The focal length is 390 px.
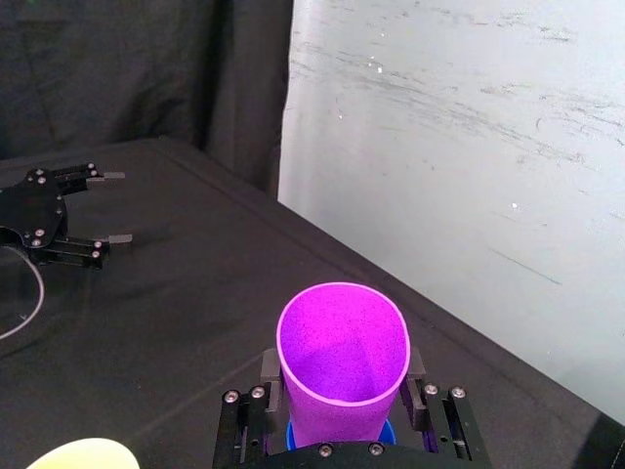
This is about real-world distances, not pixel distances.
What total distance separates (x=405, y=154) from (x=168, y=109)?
47.5cm

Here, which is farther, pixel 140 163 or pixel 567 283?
pixel 140 163

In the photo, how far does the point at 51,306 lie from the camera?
1.273ft

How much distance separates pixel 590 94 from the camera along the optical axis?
486 mm

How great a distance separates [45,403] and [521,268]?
640 millimetres

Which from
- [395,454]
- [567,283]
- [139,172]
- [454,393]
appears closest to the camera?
[395,454]

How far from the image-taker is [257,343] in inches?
14.85

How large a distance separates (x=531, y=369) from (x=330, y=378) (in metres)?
0.281

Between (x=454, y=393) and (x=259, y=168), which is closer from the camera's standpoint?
(x=454, y=393)

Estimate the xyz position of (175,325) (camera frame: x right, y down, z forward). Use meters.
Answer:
(-0.141, 0.085, 0.384)

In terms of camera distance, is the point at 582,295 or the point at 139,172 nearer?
the point at 582,295

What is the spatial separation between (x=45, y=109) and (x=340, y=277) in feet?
2.024

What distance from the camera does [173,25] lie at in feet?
2.251

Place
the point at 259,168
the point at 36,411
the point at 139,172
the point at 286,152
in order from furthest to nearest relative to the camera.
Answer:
the point at 286,152, the point at 259,168, the point at 139,172, the point at 36,411

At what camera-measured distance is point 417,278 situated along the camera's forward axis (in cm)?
79.6

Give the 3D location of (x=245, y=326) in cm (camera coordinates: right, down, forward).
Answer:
(-7.2, 8.8, 39.4)

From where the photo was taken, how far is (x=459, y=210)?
0.676 meters

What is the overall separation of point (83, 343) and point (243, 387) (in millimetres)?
158

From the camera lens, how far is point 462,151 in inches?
25.17

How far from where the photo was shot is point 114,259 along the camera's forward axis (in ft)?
1.509

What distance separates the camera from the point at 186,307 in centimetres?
40.8

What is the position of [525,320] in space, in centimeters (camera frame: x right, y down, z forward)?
(35.2, 13.5, 64.1)

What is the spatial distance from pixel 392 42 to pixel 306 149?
331 millimetres
